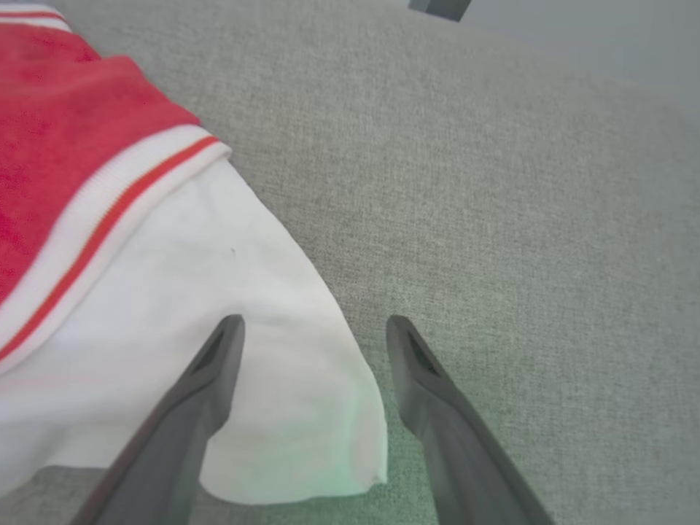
Q: How far from the camera would you say the spot at pixel (x=185, y=192) is? Round it. Reply in plain English.
A: Roughly 11 centimetres.
Q: What's the as-the-crow-flies distance from the spot at pixel (x=185, y=192) to the spot at pixel (x=631, y=351)? Round it. Reply in plain English.
A: roughly 22 centimetres
Q: Compared with the spot at pixel (x=631, y=351), is the spot at pixel (x=476, y=49) closer to the camera?
A: No
Q: Is the spot at pixel (x=434, y=240) at a shallower depth than the spot at pixel (x=445, y=105)?
A: Yes
Q: Estimate the camera's range to the spot at pixel (x=479, y=264). Round it. Reply in plain English.
A: 17 centimetres from the camera.
Q: What distance separates the spot at pixel (x=538, y=339) from the camera? Round it. Reply in plain English.
A: Maybe 17 centimetres.
